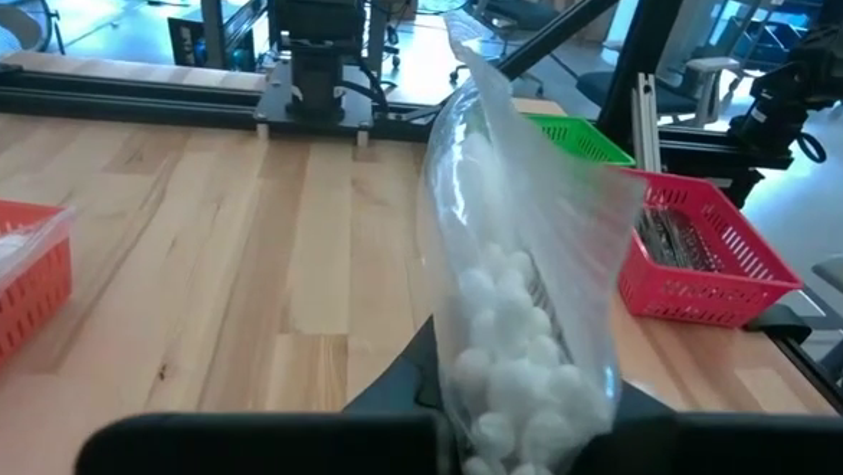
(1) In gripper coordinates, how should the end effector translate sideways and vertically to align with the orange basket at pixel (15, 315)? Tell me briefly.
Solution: The gripper should go 238 mm left and 69 mm down.
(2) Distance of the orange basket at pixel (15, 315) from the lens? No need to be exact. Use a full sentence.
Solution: In this image, the depth of the orange basket at pixel (15, 315) is roughly 248 mm.
